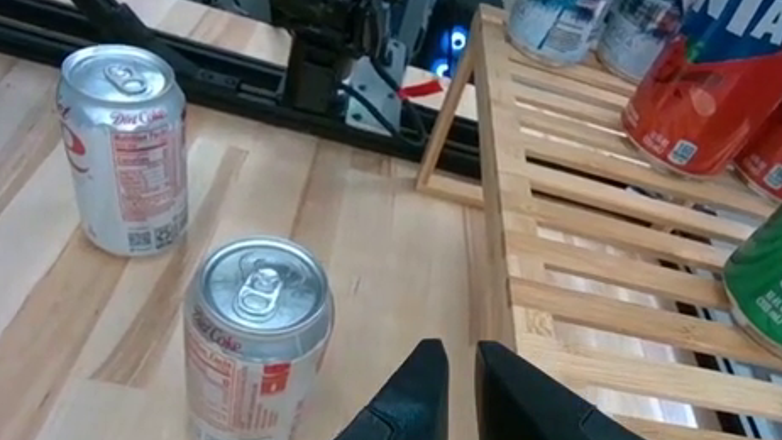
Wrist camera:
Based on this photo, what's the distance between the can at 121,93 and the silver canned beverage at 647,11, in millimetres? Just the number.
315
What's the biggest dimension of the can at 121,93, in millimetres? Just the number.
126
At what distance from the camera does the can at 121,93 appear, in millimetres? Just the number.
288
